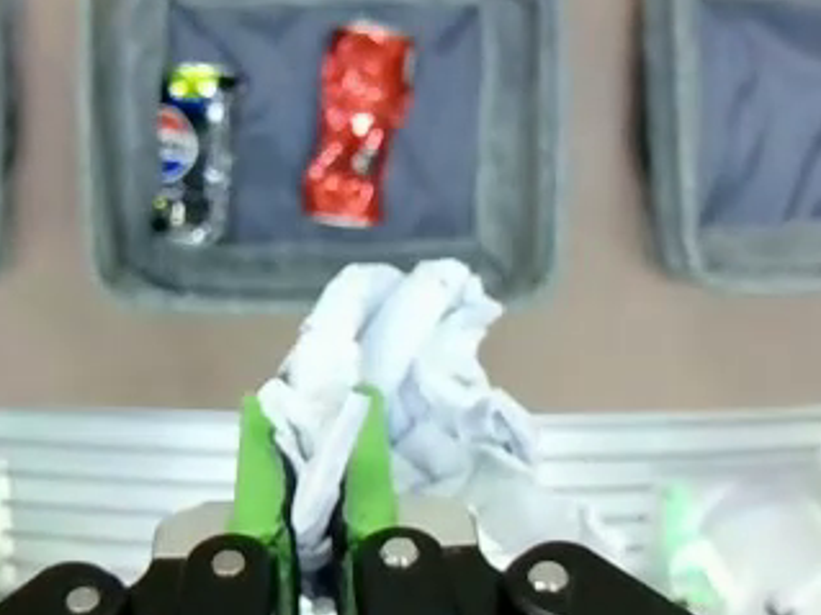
In reality, the crushed red can is 49 mm wide.
The overall length of the crushed red can works out to 125 mm.
